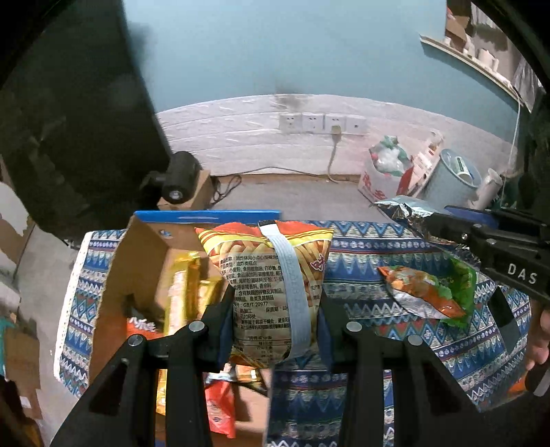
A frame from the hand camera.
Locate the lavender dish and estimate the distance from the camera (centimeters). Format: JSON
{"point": null, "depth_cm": null}
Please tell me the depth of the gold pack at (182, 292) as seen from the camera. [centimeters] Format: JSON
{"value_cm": 25.7}
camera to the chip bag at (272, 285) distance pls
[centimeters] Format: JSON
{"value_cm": 9.3}
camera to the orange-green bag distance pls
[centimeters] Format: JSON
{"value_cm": 24.4}
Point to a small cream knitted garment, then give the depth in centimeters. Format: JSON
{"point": null, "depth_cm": null}
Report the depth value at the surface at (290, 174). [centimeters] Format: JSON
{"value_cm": 96.1}
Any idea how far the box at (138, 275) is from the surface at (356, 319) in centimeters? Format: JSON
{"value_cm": 34.3}
